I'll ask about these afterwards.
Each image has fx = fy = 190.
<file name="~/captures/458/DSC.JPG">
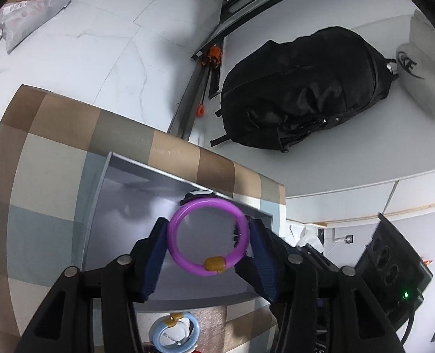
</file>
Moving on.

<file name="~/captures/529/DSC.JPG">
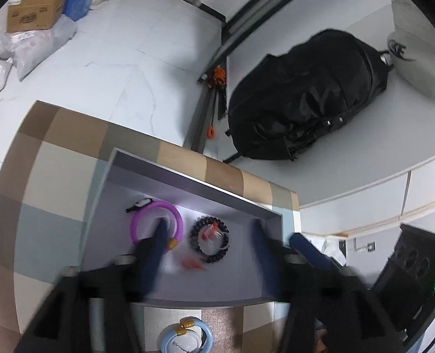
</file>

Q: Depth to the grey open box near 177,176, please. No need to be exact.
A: 0.14 m.
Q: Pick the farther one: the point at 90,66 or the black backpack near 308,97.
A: The point at 90,66.
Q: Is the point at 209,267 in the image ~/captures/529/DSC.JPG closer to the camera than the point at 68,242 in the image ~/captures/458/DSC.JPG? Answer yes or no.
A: No.
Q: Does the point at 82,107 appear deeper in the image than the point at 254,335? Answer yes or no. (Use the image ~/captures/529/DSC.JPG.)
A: Yes.
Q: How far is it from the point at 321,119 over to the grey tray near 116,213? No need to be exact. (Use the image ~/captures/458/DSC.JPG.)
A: 0.40 m.
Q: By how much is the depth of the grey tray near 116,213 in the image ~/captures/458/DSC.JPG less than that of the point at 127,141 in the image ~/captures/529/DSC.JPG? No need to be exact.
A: 0.04 m.
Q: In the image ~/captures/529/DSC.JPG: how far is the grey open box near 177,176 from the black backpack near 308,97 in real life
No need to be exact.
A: 0.33 m.
